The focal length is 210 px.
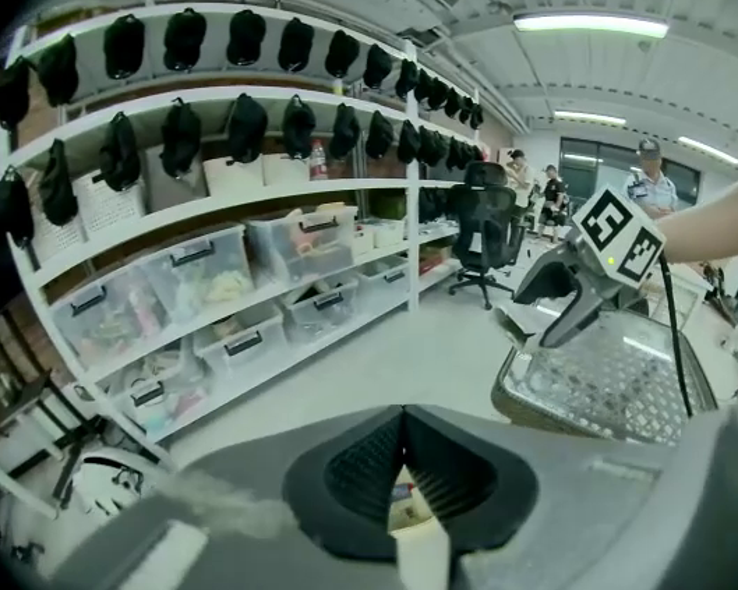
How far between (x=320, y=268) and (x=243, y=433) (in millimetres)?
935

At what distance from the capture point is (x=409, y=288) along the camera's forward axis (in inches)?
64.11

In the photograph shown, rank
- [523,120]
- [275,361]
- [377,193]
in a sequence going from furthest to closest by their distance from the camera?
[523,120], [377,193], [275,361]

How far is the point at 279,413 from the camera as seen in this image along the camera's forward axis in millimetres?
1005

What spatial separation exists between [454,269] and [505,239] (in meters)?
0.727

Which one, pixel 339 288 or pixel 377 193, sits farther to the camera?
pixel 377 193

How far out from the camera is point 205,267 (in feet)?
2.401

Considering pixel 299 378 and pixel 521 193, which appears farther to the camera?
pixel 521 193

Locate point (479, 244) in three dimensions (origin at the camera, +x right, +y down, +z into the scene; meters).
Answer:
(0.857, -0.403, 1.487)

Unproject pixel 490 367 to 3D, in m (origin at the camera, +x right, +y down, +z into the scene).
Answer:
(0.738, 0.450, 1.118)

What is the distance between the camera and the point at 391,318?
166.7 centimetres

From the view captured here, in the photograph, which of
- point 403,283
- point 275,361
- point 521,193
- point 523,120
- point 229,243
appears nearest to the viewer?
point 229,243

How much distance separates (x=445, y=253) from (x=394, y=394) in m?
1.630

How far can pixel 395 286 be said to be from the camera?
1512 millimetres

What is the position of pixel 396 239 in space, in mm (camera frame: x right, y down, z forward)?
(186, -382, 1394)

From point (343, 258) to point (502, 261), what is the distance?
49.52 inches

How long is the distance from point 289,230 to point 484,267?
1.428 metres

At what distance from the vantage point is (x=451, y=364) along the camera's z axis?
118.7cm

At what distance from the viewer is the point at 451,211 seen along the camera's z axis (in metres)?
1.591

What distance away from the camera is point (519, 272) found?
7.153 ft

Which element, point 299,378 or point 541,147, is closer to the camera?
point 299,378

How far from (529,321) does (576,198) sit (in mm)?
5260

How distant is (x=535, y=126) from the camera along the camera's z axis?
2.870m
